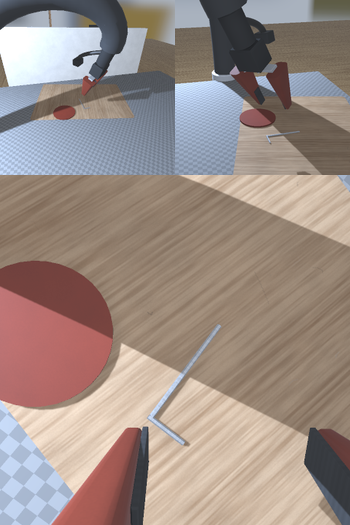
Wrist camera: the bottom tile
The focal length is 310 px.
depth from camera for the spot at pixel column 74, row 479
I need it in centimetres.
19.5
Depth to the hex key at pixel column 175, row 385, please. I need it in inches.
8.2
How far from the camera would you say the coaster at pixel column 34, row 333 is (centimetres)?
19.6
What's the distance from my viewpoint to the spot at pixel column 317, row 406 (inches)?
9.0
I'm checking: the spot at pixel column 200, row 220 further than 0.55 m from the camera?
No
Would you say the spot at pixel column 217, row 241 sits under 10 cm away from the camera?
No
